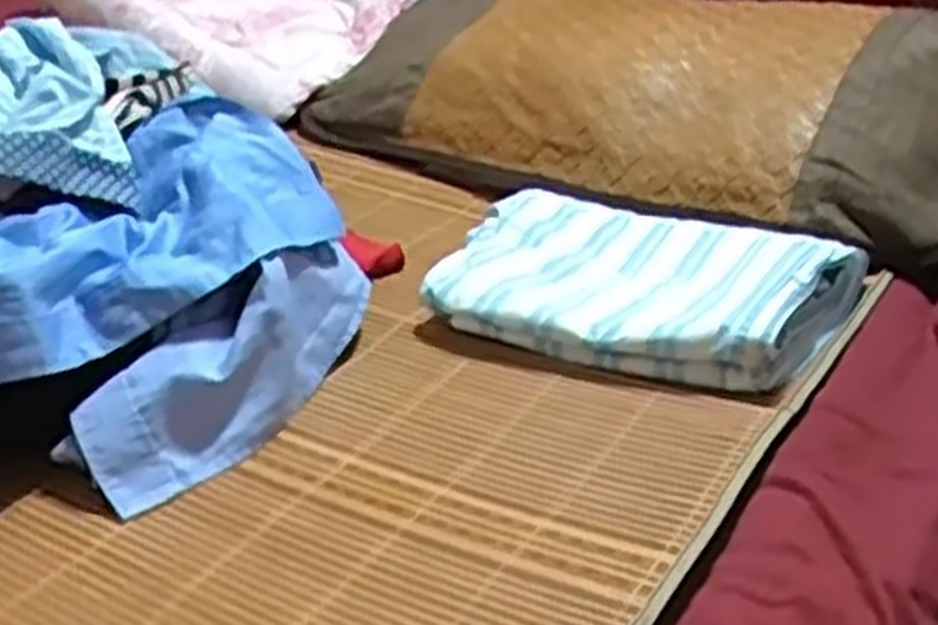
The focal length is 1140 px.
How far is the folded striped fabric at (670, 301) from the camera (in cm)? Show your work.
Edge pixels: (440, 259), (837, 327)
Physical span ≈ 29.4 cm
Apparent span = √((837 - 440)² + (327 - 259)²) = 403 px
Distance = focal length × physical span / apparent span = 1140 × 29.4 / 403 = 83.2 cm
